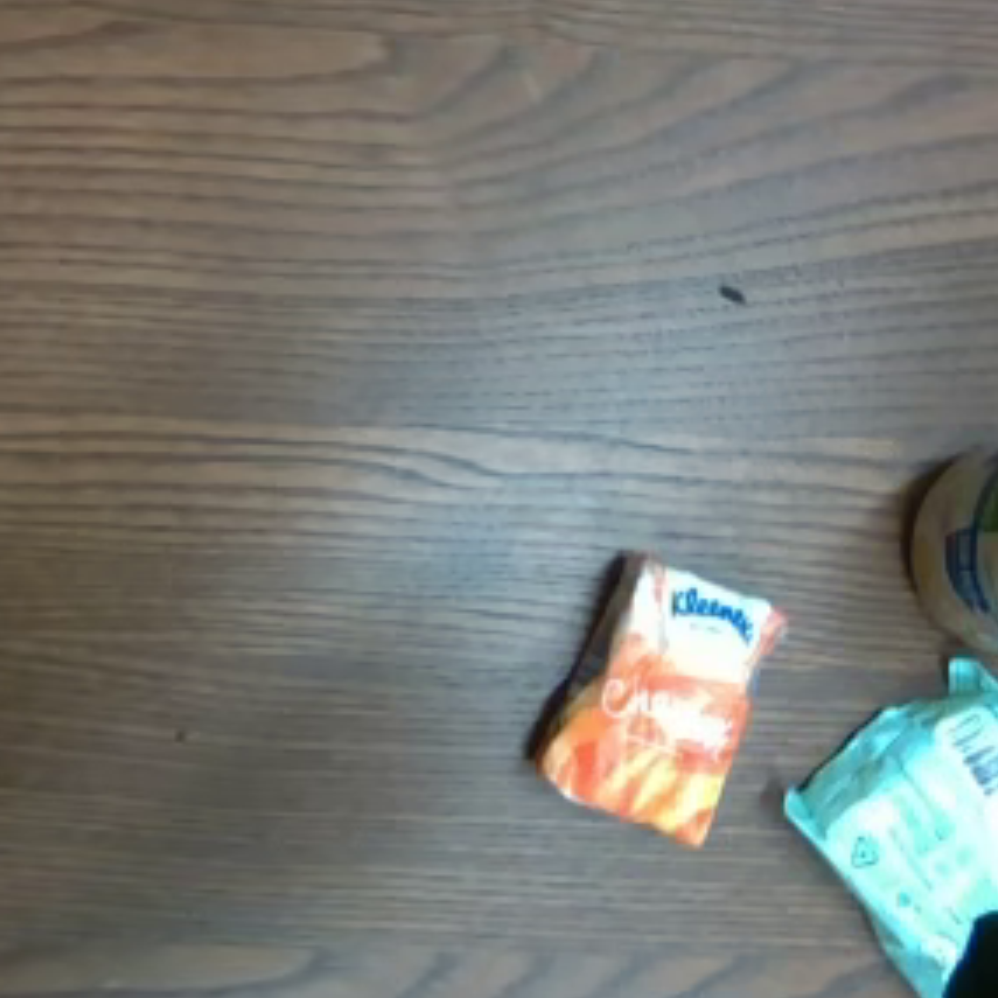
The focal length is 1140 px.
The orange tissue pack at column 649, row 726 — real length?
About 7.2 centimeters

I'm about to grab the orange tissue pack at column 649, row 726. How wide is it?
About 5.1 centimeters

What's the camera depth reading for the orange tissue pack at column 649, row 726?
About 32.7 centimeters

